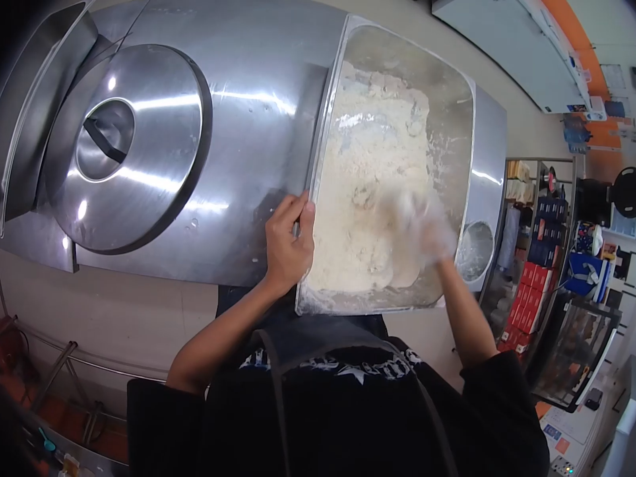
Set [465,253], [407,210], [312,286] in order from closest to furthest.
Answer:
[407,210]
[312,286]
[465,253]

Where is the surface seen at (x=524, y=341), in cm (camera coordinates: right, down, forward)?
(163.4, 82.6, 130.5)

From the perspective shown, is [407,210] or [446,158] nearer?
[407,210]

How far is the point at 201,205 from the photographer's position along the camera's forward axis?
42.7 centimetres

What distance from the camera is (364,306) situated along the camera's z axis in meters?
0.402

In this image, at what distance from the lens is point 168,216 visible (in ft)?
1.298

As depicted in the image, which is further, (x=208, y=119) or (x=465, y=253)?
(x=465, y=253)

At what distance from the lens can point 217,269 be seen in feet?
1.487

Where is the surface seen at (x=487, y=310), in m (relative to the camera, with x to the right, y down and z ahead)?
(1.788, 0.761, 2.077)

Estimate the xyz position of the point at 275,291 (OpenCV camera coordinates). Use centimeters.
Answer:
(-5.9, 7.2, 32.9)

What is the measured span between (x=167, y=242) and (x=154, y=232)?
0.110ft

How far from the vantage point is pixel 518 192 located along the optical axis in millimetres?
1484

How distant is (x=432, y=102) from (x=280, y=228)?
503 mm

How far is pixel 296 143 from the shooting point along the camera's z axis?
509 mm

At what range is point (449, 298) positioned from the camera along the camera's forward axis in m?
0.390

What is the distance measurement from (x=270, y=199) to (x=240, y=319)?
0.240 meters

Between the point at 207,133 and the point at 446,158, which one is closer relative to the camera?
the point at 207,133

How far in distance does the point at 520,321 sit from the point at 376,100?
6.344 ft

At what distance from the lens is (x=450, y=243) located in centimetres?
39.2

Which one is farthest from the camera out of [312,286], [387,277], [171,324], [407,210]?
[171,324]

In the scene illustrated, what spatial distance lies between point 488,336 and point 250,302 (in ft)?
1.339

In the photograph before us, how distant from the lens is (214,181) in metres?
0.428

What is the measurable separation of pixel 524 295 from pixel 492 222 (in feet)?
4.507
